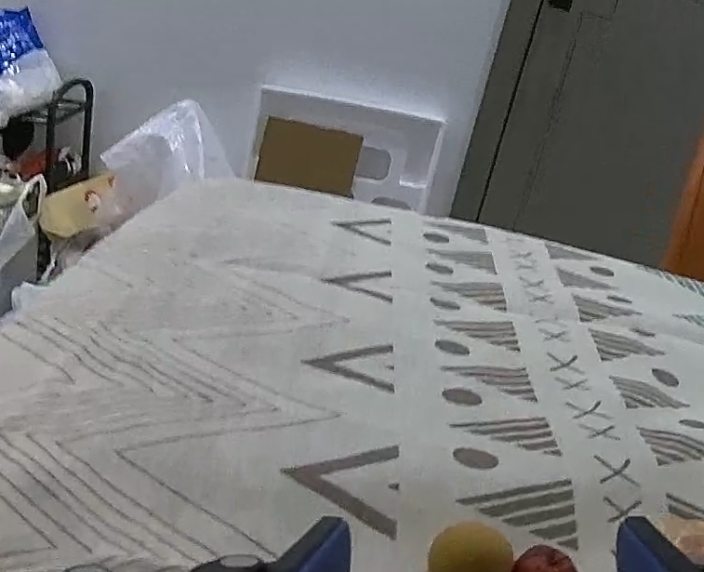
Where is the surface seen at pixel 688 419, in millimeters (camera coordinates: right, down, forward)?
(171, 67, 319)

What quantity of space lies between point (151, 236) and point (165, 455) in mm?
196

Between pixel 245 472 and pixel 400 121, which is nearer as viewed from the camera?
pixel 245 472

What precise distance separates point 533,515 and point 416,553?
0.05m

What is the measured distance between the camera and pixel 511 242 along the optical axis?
493 mm

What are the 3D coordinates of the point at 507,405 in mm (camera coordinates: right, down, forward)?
(70, 55, 307)

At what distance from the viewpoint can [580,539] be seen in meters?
0.24

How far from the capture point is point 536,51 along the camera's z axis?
1537mm

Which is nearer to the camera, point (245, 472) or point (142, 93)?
point (245, 472)

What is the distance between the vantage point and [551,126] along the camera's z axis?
5.267ft

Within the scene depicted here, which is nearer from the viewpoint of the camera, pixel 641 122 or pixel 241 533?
pixel 241 533

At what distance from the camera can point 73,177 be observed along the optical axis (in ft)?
5.62

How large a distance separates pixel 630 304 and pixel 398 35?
4.237ft

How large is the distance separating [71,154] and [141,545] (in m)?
1.73

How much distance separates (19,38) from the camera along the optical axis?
5.122 ft

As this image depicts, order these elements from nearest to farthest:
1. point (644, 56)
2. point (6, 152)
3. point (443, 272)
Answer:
point (443, 272)
point (644, 56)
point (6, 152)

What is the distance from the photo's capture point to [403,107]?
1.64 m

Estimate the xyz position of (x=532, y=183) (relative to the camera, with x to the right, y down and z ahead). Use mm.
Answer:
(440, -260, 1670)

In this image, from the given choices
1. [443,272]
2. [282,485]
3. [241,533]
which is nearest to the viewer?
[241,533]

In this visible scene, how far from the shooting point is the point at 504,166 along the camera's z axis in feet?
5.46

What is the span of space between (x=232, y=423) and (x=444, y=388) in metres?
0.10

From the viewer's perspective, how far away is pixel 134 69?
1672mm

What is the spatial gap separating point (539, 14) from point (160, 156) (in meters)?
0.92
